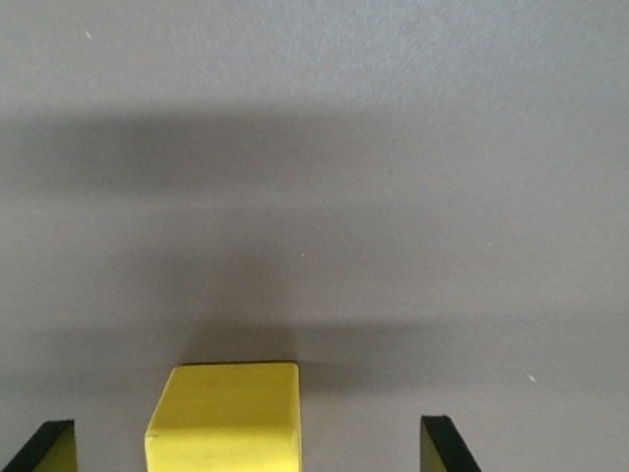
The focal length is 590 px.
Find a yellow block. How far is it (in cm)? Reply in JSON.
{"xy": [225, 426], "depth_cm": 18.8}
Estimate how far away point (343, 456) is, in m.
0.24
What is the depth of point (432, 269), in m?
0.22
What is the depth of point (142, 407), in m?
0.24
